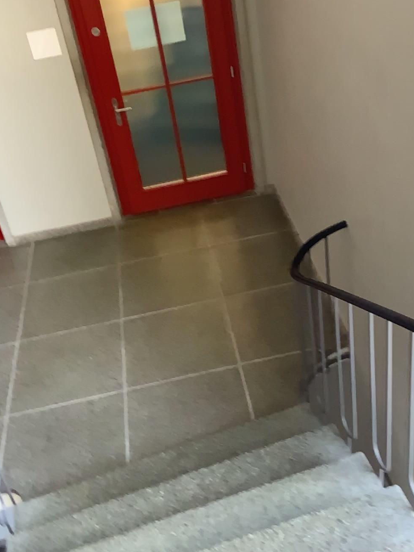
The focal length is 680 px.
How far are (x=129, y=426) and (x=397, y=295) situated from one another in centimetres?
179

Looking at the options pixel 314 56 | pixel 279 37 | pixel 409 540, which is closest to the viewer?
pixel 409 540

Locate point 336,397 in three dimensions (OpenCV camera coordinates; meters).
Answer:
(0.67, 0.63, 3.56)

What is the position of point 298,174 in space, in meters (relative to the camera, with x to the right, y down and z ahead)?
(0.62, -0.68, 4.49)

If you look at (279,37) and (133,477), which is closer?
(133,477)

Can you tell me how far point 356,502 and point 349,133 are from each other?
1.66 m

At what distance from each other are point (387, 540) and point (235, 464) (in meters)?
0.97

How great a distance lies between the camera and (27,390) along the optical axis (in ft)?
14.2

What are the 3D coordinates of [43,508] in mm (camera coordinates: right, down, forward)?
(-780, 1110, 3329)

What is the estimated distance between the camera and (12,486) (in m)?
3.68

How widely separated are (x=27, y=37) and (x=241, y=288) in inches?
94.4

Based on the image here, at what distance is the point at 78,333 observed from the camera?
15.5 ft

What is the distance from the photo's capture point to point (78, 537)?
301 cm

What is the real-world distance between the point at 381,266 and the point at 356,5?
46.3 inches

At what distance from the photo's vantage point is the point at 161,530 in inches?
115

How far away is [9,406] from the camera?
13.9ft

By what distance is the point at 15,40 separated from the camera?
190 inches

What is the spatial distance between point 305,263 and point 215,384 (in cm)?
99

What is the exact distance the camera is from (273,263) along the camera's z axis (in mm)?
4981

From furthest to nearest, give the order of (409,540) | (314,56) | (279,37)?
1. (279,37)
2. (314,56)
3. (409,540)

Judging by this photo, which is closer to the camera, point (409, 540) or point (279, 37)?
point (409, 540)

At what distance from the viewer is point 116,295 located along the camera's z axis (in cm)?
502
